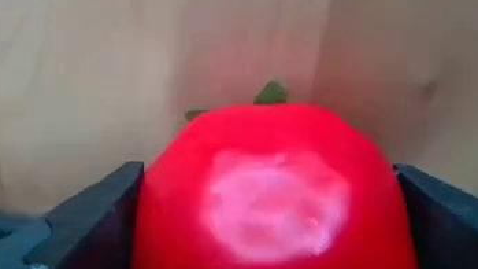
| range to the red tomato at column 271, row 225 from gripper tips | 31 mm. |
